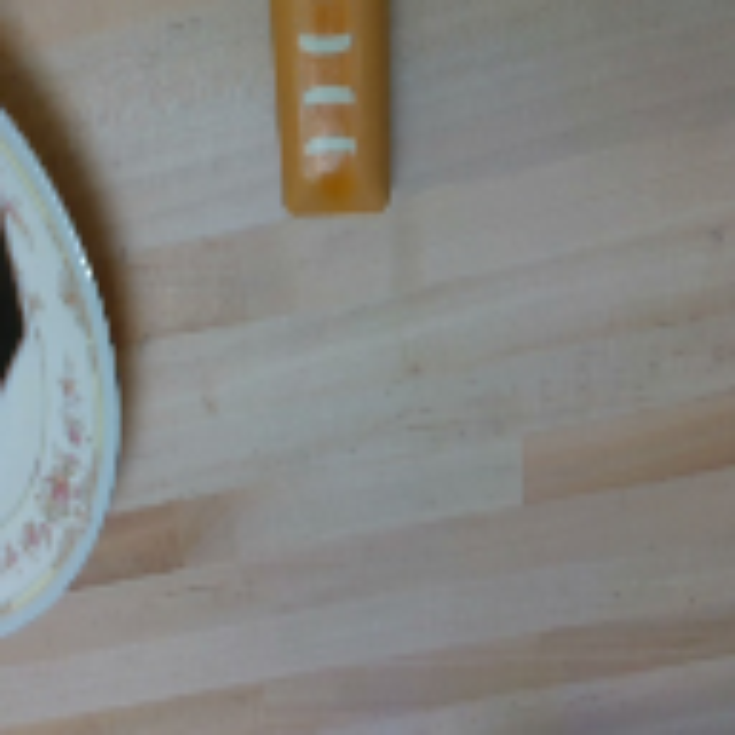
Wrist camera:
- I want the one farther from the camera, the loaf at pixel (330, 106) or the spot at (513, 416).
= spot at (513, 416)
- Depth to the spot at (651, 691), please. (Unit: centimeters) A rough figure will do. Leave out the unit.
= 46
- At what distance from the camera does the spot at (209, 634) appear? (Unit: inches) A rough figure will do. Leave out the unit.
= 17
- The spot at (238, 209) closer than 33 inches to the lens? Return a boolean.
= true
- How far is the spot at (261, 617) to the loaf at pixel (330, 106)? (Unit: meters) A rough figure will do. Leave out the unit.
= 0.24
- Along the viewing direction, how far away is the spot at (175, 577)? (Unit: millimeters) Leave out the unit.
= 418
